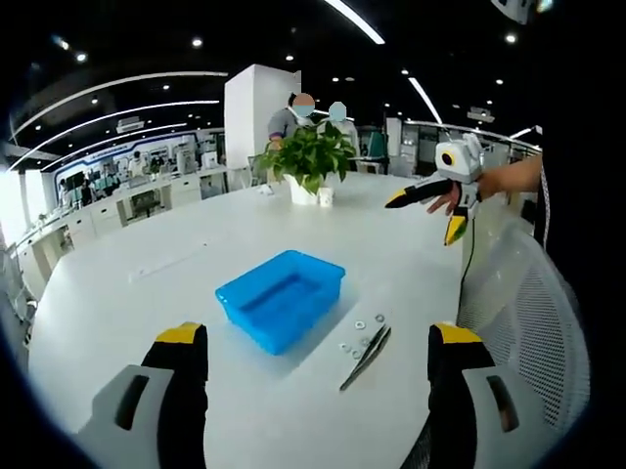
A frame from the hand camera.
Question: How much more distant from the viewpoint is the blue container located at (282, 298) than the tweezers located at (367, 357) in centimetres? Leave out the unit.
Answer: 10.4

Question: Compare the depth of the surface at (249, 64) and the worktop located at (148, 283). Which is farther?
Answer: surface at (249, 64)

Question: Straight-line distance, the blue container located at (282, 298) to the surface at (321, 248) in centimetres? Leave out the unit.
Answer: 19.3

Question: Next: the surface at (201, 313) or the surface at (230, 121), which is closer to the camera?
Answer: surface at (201, 313)

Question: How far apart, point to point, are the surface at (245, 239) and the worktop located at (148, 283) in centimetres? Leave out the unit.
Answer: 28.7

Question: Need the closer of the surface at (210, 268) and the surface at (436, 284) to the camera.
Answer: surface at (436, 284)

